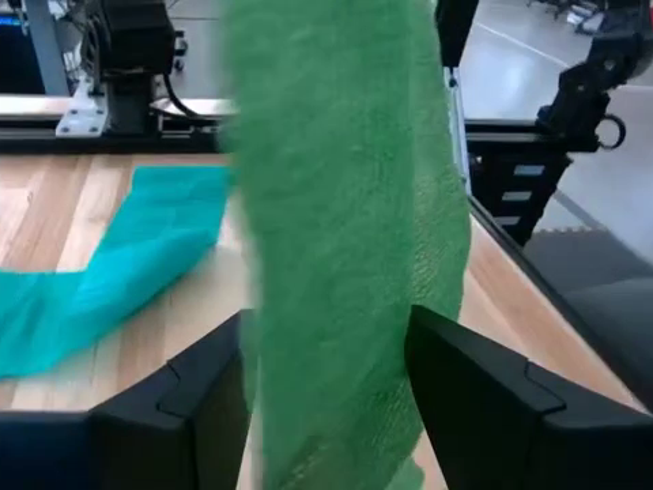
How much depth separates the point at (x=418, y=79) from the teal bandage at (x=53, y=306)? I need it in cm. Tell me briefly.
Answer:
The extra depth of the teal bandage at (x=53, y=306) over the point at (x=418, y=79) is 20.8 centimetres.
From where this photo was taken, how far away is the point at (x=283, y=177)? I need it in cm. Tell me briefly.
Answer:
Along the camera's viewing axis, the point at (x=283, y=177) is 7.9 centimetres out.
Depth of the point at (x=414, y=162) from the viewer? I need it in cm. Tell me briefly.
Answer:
Looking through the camera, the point at (x=414, y=162) is about 10.3 centimetres away.
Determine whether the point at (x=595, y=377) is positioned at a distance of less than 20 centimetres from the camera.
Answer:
no
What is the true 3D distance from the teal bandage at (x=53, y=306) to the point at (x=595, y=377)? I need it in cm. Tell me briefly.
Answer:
The estimated distance from the point at (x=595, y=377) to the teal bandage at (x=53, y=306) is 40.2 centimetres.
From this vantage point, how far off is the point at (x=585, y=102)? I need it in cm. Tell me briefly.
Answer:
Looking through the camera, the point at (x=585, y=102) is about 62.9 centimetres away.
